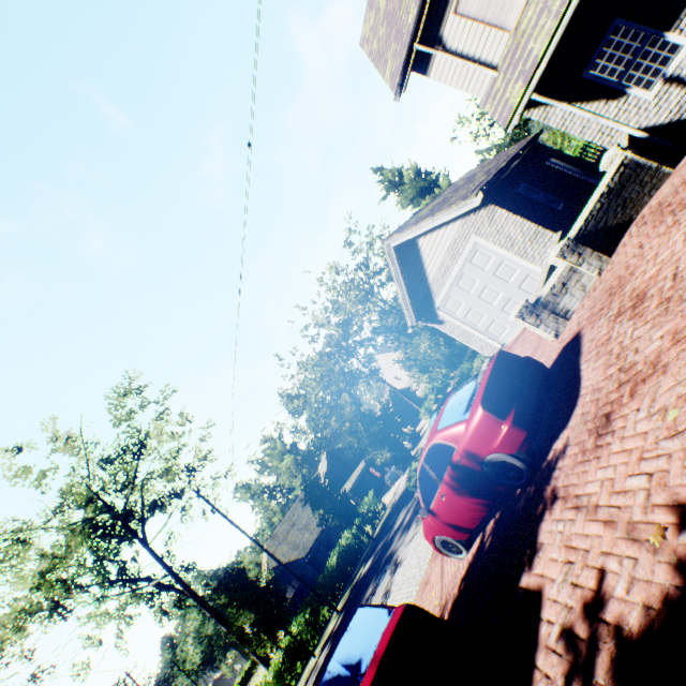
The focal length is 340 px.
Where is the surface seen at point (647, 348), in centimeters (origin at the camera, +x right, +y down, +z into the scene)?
(329, 6, 370)

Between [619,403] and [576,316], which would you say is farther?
[576,316]

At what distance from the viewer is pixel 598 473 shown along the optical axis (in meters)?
3.46

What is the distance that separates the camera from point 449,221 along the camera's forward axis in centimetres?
1164

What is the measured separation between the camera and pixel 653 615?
7.22 ft

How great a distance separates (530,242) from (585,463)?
8809 mm

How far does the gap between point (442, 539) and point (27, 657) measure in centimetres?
2995

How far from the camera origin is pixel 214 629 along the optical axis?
240 ft

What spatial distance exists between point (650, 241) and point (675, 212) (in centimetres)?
45

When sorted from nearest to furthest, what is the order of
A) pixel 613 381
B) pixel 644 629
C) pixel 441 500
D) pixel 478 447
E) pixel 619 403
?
pixel 644 629
pixel 619 403
pixel 613 381
pixel 478 447
pixel 441 500

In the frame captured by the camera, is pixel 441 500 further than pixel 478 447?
Yes

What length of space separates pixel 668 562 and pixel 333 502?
23254mm

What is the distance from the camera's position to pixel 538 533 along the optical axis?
4160 millimetres

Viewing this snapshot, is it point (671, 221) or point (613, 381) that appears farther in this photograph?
point (671, 221)

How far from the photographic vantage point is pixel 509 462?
16.8ft

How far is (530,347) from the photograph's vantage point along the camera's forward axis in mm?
10430

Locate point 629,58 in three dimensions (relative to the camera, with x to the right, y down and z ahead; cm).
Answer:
(647, -642, 773)

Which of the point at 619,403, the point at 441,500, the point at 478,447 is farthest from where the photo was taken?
the point at 441,500

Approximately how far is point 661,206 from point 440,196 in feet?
37.7

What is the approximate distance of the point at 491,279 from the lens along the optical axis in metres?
12.1

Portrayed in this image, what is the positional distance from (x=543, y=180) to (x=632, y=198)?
7962 millimetres

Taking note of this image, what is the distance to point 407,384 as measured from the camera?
66.2 metres

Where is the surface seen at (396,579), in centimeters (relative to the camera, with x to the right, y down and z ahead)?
(214, 953, 1384)
